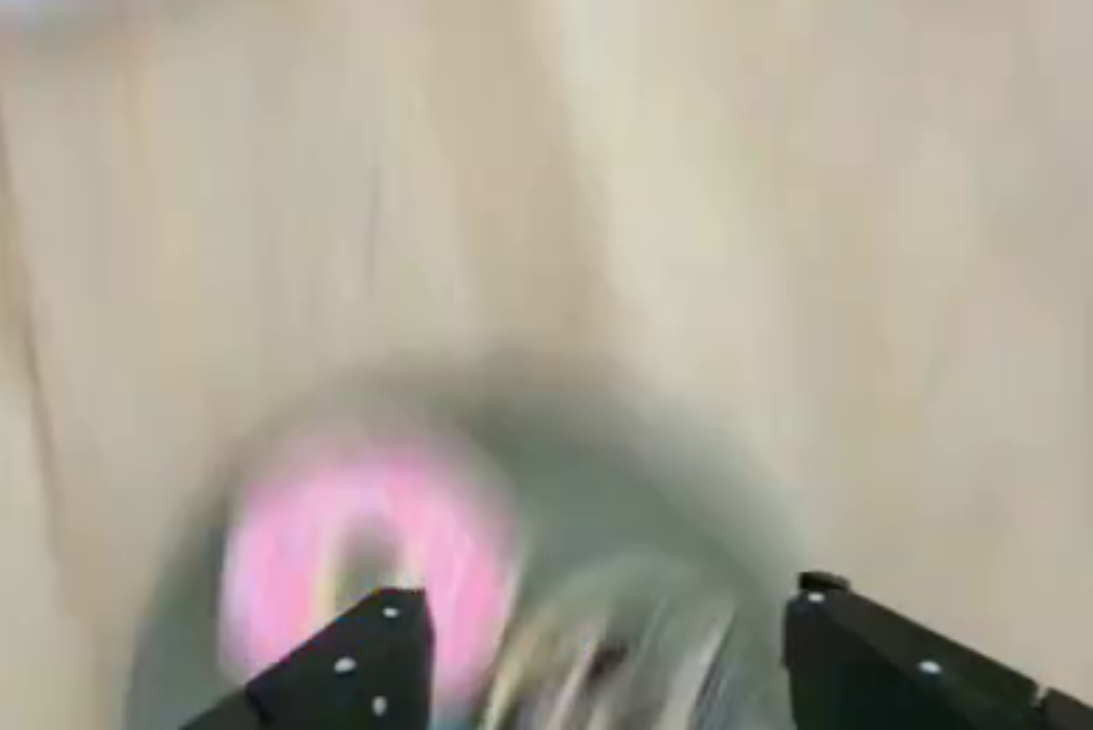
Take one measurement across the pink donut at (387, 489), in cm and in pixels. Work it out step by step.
Real size ~ 8.2 cm
Edge pixels: (230, 540), (513, 588)
Size in the image = sqrt((513 - 230)**2 + (588 - 540)**2) = 287 px
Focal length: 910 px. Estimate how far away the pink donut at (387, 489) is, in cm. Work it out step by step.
Distance from the camera = focal length * real size / size in the image = 910 * 8.2 / 287 = 26.0 cm
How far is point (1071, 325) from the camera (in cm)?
28.5
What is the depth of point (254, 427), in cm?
27.3
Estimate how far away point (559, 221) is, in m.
0.28
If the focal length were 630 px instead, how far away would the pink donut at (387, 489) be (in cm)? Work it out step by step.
Distance from the camera = focal length * real size / size in the image = 630 * 8.2 / 287 = 18.0 cm
